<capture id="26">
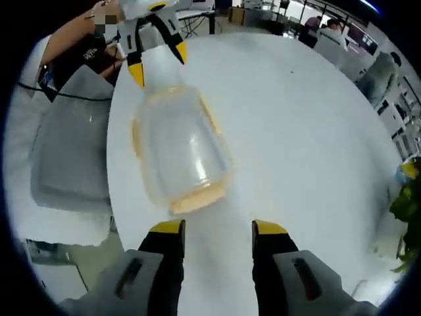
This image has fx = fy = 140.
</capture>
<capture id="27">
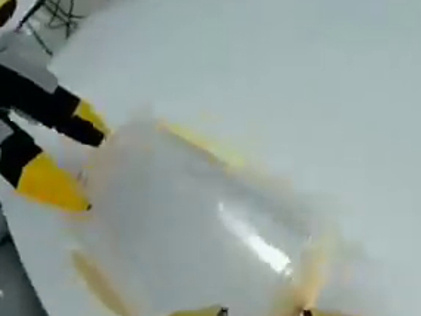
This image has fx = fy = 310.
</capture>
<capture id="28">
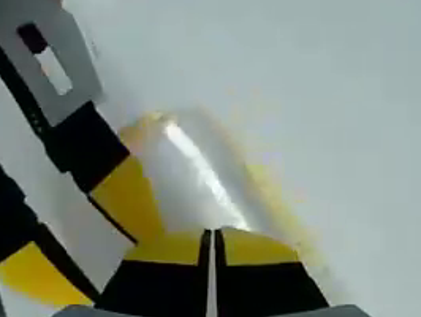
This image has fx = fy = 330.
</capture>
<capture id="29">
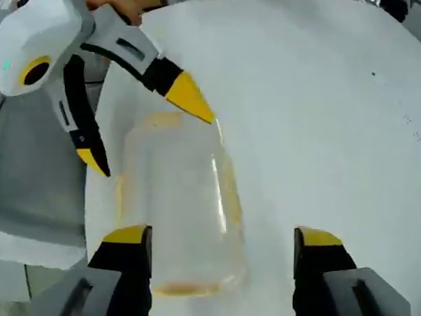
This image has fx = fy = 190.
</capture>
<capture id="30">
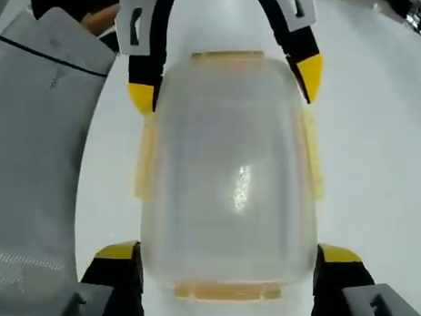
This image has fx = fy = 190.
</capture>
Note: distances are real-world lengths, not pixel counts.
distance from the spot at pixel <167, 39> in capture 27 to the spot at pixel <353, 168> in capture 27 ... 322 millimetres
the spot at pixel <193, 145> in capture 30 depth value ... 197 millimetres
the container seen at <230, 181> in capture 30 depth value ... 183 millimetres
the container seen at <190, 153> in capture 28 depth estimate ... 261 millimetres
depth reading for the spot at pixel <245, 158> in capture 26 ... 235 millimetres
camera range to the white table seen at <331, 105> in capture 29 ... 266 millimetres
